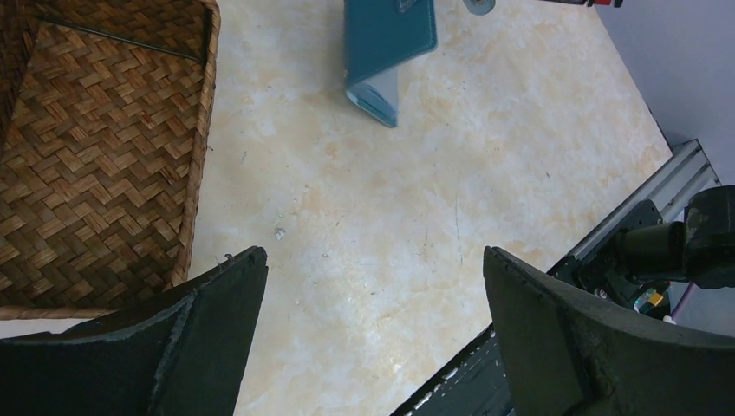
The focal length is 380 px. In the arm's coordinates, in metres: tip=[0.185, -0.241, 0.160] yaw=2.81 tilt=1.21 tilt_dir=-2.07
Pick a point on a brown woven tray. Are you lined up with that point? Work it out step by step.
Brown woven tray: at (108, 60)
Where the gripper would land, going straight down: (293, 288)
Error right in the image: about -0.143 m
Error up in the image: about 0.148 m
Image right, in the arm's axes = (cos(yaw), sin(yaw)) = (cos(2.81), sin(2.81)) = (-0.946, 0.326)
Image up, in the arm's axes = (-sin(yaw), cos(yaw)) = (-0.326, -0.946)
Move = error right * image right + error up * image up = -0.143 * (-0.946, 0.326) + 0.148 * (-0.326, -0.946) = (0.087, -0.187) m
Target = tip + move = (0.185, -0.241) + (0.087, -0.187) = (0.272, -0.428) m
Distance to move = sqrt(0.087^2 + (-0.187)^2) = 0.206 m
Lined up (within 0.02 m)? 0.206 >= 0.02, so no
